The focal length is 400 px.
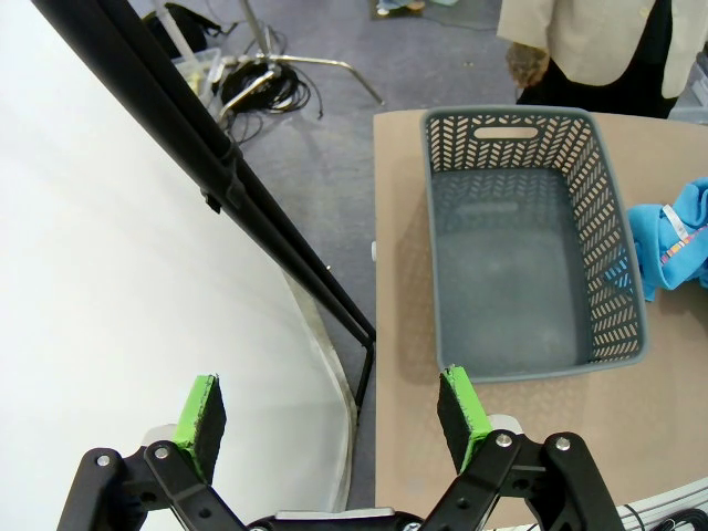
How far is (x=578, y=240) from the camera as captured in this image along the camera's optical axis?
48.3 cm

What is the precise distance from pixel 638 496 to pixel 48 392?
68.7 centimetres

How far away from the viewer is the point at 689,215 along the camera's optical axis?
0.40 m

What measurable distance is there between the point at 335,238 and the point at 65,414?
4.145ft

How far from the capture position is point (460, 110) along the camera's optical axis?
432 mm

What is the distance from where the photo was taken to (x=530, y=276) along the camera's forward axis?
482 mm

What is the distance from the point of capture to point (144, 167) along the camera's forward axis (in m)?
0.72

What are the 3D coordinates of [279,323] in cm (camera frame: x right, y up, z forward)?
(-19.8, -15.1, 106.5)

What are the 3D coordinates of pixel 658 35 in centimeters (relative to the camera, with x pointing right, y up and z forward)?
(54.6, 41.3, 47.2)

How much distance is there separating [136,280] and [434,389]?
16.31 inches

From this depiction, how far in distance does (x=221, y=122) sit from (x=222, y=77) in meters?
0.27

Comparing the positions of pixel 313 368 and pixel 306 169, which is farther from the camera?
pixel 306 169

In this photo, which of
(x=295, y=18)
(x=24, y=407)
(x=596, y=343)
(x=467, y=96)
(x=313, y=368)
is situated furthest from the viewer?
(x=295, y=18)

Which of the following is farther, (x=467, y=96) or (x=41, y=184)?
(x=467, y=96)

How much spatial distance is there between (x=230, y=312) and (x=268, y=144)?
1.14m

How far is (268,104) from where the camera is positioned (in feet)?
5.81

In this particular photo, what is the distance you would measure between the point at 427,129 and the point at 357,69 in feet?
5.10

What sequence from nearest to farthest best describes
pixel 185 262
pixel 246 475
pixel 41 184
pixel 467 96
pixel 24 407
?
pixel 24 407 → pixel 41 184 → pixel 246 475 → pixel 185 262 → pixel 467 96

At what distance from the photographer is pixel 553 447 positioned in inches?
3.67

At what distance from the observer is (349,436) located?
4.021ft

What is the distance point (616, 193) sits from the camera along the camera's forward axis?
0.37m

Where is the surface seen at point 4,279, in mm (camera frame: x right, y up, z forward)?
(-324, -11, 272)

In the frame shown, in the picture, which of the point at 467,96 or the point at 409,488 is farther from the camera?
the point at 467,96
